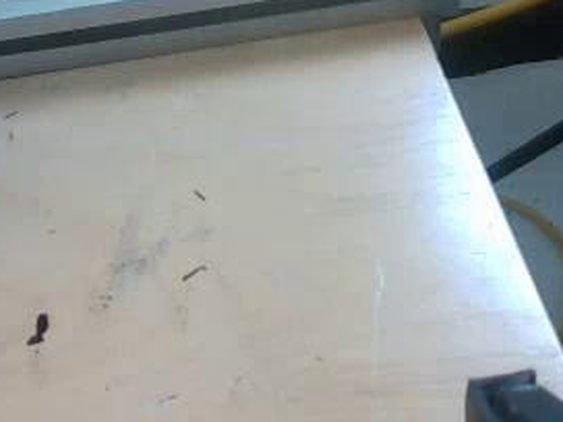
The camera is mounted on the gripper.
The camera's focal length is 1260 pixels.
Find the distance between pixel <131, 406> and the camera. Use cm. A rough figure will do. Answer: It's about 39 cm away.
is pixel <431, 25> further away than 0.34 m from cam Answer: Yes
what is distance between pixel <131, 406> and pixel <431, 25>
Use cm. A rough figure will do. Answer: My estimate is 22 cm.
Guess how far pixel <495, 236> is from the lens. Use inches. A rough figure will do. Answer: Maybe 17 in.
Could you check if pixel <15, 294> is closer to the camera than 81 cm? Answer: Yes
